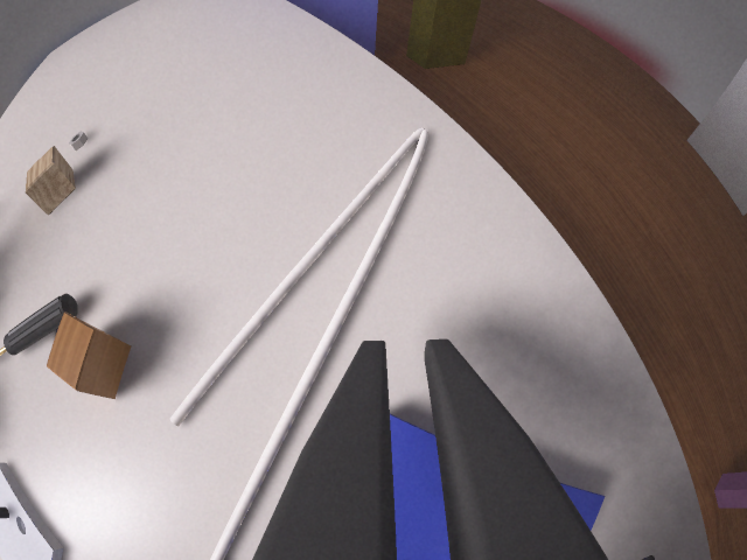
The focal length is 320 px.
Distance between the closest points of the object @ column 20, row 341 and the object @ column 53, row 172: 3.6 inches
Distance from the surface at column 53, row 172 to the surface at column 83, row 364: 6.3 inches
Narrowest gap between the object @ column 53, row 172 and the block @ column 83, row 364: 5.1 inches
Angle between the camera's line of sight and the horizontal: 65°
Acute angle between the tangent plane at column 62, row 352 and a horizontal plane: 0°
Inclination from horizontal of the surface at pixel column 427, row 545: 0°
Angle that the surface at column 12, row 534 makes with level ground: 0°
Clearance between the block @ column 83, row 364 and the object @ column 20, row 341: 0.8 inches
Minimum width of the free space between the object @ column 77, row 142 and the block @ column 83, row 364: 7.6 inches
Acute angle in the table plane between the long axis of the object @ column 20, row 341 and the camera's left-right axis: 26°
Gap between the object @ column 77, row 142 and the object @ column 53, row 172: 1.3 inches
